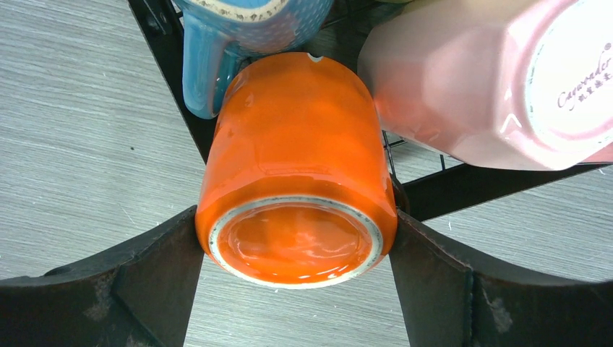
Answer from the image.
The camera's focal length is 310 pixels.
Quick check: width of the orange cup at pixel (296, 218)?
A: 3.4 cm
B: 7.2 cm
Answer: B
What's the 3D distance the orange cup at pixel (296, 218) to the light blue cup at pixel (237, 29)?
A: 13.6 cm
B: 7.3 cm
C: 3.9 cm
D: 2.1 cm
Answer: B
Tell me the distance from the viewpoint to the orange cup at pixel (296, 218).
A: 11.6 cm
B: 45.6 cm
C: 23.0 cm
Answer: A
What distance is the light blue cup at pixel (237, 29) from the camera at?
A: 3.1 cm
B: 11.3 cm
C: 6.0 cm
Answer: B
